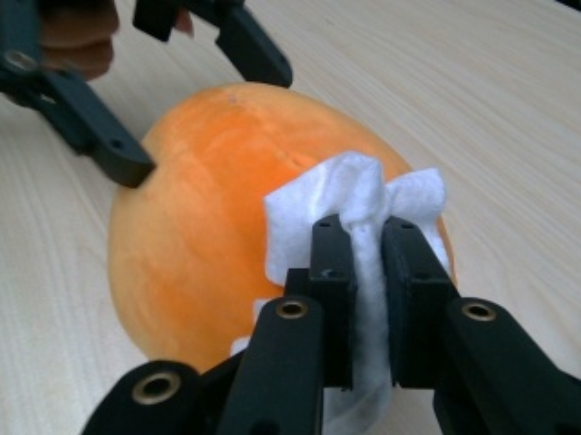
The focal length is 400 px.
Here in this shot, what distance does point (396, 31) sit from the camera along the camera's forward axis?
1.235 ft

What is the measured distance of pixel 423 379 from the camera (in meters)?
0.074

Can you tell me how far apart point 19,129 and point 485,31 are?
413 mm

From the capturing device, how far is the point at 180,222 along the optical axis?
104mm

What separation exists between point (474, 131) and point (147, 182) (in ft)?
0.815

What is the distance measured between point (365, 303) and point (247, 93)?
0.272ft

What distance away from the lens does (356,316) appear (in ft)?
0.280

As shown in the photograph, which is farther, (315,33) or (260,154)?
(315,33)

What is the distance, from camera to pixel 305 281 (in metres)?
0.081

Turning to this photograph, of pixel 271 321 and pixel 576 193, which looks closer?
pixel 271 321

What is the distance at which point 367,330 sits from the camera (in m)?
0.085

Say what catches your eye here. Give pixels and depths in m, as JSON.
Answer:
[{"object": "white wipe", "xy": [351, 205], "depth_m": 0.098}]

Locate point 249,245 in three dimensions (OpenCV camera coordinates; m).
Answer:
(-0.010, 0.007, 0.099)

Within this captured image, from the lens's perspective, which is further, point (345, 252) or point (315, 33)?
point (315, 33)

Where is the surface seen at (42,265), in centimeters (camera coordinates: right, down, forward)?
(-12.9, 2.5, 21.7)

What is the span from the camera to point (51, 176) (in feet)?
0.846

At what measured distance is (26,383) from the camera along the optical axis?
180 mm

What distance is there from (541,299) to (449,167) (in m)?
0.103
